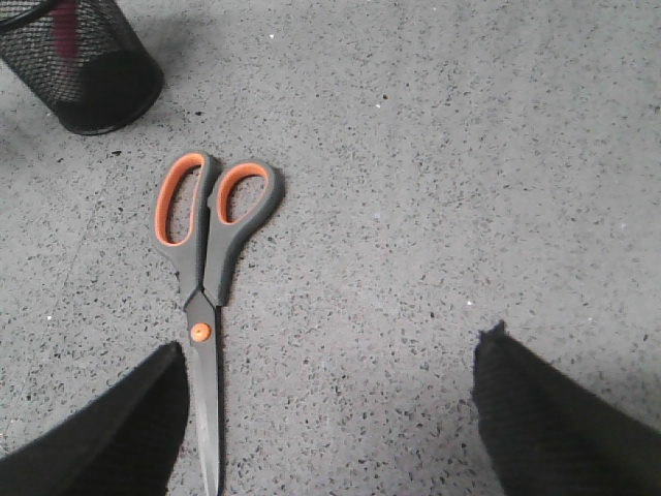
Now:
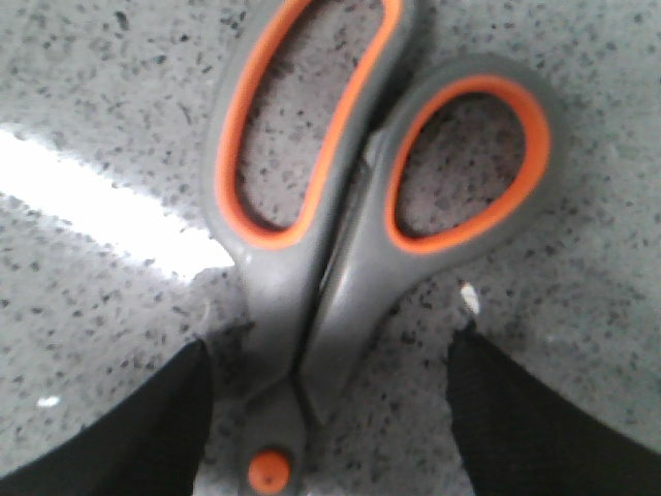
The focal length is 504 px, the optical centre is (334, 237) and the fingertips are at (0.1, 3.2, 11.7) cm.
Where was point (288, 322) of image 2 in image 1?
[192, 267]
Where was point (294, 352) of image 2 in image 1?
[198, 278]
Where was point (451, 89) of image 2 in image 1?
[231, 173]
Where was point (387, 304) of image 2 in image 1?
[228, 244]
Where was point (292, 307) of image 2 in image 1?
[192, 261]
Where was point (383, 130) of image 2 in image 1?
[211, 193]
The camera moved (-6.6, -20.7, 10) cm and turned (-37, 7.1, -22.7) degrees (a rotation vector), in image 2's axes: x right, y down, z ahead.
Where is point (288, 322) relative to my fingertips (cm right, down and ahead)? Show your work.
Match in image 1: (192, 267)
Lens distortion: small
With the camera's turn undone = (192, 267) rotated by (37, -7.1, 22.7) degrees = (154, -196)
Parallax in y = -196 - 322 = -518 px
Pixels from centre = -196 - 237 = -433 px
Depth = (focal length * move down - pixels from centre * move ahead) / parallax = (504 * (-20.7) - (-433) * 10) / (-518) = (-10432.8 - (-4330)) / (-518) = -6102.8 / (-518) = 11.8 cm
Right of the camera = (x - centre x) * depth / focal length = (288 - 334) * 11.8 / 504 = -1.1 cm
Down from the camera = (y - centre y) * depth / focal length = (322 - 237) * 11.8 / 504 = 2.0 cm
From the fingertips = (right, down, depth) - fingertips = (-1.1, 2.0, 11.8) - (0.1, 3.2, 11.7) = (-1.2, -1.2, 0.1) cm
Is that point where the fingertips would close? maybe
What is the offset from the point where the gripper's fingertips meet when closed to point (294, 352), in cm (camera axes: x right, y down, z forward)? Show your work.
Match in image 1: (198, 278)
Lens distortion: small
With the camera's turn undone = (198, 278) rotated by (37, -7.1, 22.7) degrees = (159, -175)
Parallax in y = -175 - 352 = -527 px
Pixels from centre = -175 - 237 = -412 px
Depth = (focal length * move down - pixels from centre * move ahead) / parallax = (504 * (-20.7) - (-412) * 10) / (-527) = (-10432.8 - (-4120)) / (-527) = -6312.8 / (-527) = 12.0 cm
Right of the camera = (x - centre x) * depth / focal length = (294 - 334) * 12.0 / 504 = -1.0 cm
Down from the camera = (y - centre y) * depth / focal length = (352 - 237) * 12.0 / 504 = 2.7 cm
From the fingertips = (right, down, depth) - fingertips = (-1.0, 2.7, 12.0) - (0.1, 3.2, 11.7) = (-1.1, -0.5, 0.3) cm
Is that point where the fingertips would close? yes
